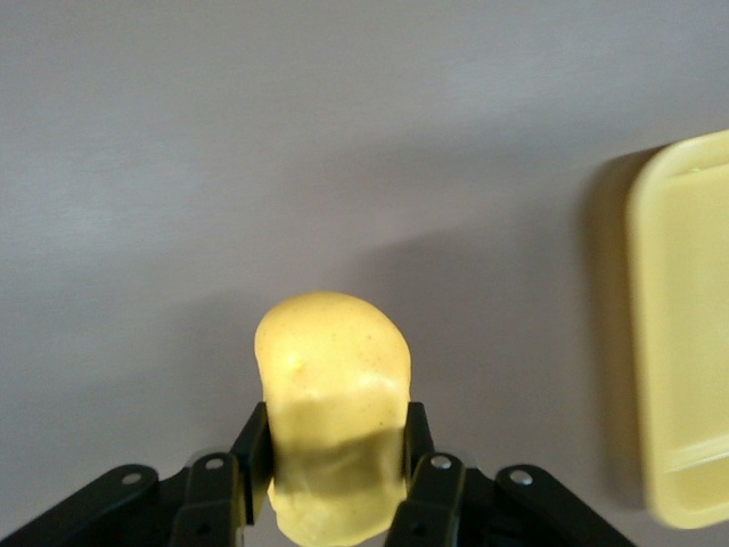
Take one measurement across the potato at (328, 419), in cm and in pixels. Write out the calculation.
Actual span ≈ 4.2 cm
Opposite edges: (268, 419), (406, 419)
Span in the image = 406 − 268 = 138 px
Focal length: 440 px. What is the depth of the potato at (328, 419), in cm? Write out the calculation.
Distance from the camera = focal length × actual span ÷ span in the image = 440 × 4.2 ÷ 138 = 13.4 cm
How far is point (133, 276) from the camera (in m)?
0.234
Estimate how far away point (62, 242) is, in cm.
22.6
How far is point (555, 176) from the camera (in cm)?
25.7
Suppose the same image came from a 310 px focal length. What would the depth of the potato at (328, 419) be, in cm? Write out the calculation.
Distance from the camera = focal length × actual span ÷ span in the image = 310 × 4.2 ÷ 138 = 9.4 cm
